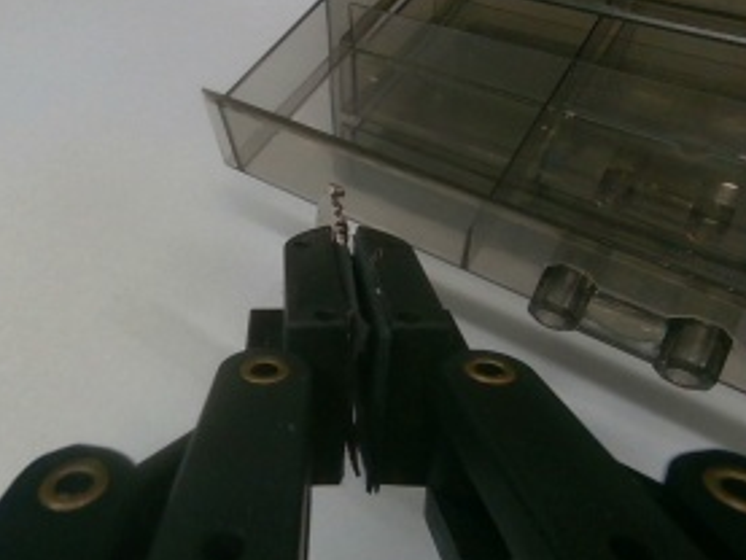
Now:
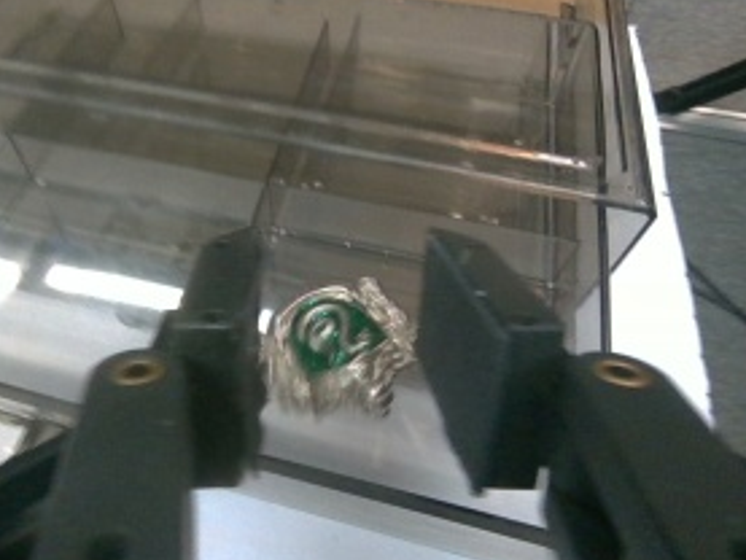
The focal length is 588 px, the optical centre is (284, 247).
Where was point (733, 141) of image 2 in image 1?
out of view
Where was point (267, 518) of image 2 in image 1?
hidden
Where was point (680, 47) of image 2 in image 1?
out of view
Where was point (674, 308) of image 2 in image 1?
out of view
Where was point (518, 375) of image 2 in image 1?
on the gripper
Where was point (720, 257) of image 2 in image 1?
out of view
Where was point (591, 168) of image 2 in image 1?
out of view
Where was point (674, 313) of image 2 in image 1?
out of view
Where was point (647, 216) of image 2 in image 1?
out of view
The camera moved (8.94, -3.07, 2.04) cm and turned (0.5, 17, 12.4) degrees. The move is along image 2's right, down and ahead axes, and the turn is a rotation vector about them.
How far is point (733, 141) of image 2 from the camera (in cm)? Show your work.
In image 1: out of view, so can't triangulate
Depth by eye ≈ 121.7 cm
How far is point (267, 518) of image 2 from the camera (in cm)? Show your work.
In image 1: hidden, so can't triangulate
Depth by eye ≈ 18.1 cm
